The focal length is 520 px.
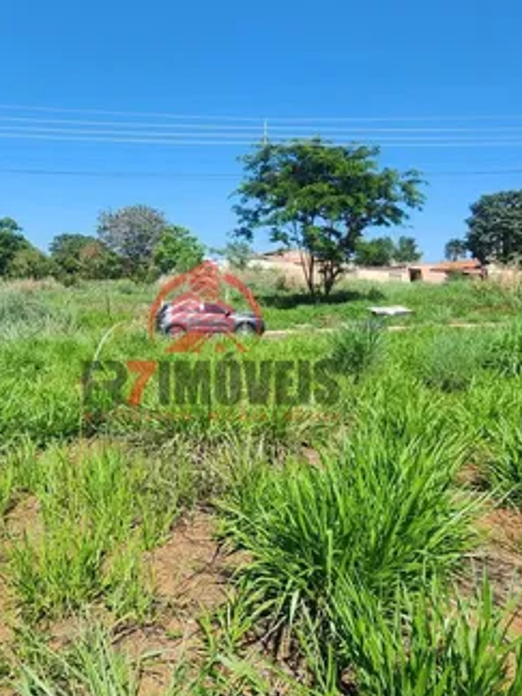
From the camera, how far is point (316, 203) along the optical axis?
2155 cm

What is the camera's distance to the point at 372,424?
2.89m

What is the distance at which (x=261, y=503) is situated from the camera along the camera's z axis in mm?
2168

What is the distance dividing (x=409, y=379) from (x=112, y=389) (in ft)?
7.84

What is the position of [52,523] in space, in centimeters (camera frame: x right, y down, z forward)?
(-87, 72, 207)

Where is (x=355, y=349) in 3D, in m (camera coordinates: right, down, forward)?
(0.86, 0.01, 5.07)

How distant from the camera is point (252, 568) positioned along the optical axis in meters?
1.88

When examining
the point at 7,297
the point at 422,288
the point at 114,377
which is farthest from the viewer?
the point at 422,288

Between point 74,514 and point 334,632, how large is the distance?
1238mm

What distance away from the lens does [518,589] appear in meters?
1.95

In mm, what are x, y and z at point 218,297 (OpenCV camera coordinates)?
(-769, -829, 8534)

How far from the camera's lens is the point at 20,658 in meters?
1.54

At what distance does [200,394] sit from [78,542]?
76.9 inches

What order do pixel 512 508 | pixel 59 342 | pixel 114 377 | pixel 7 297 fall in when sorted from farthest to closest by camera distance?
1. pixel 7 297
2. pixel 59 342
3. pixel 114 377
4. pixel 512 508

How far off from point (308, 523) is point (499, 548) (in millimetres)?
939

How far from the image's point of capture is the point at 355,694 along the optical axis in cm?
152

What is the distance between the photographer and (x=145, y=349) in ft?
19.2

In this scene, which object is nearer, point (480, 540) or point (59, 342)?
point (480, 540)

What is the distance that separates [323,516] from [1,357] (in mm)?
4690

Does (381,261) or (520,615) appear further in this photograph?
(381,261)

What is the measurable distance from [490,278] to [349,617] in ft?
71.2

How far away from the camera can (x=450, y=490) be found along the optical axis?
7.67 ft

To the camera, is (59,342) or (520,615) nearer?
(520,615)
